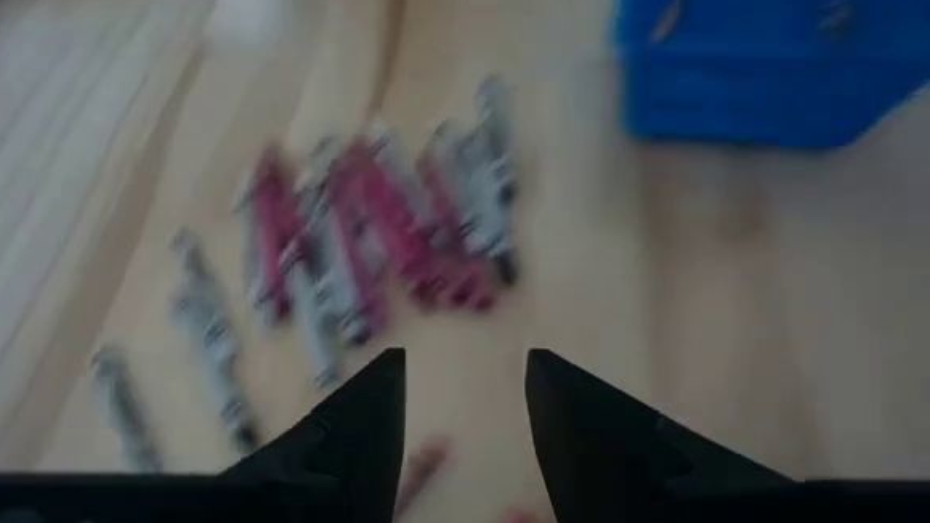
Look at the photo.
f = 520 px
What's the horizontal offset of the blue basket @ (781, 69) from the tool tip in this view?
11.8 centimeters right, approximately.
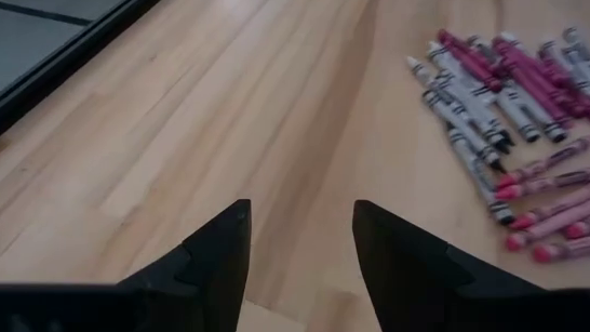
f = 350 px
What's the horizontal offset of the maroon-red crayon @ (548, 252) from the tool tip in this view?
15.1 centimeters right, approximately.
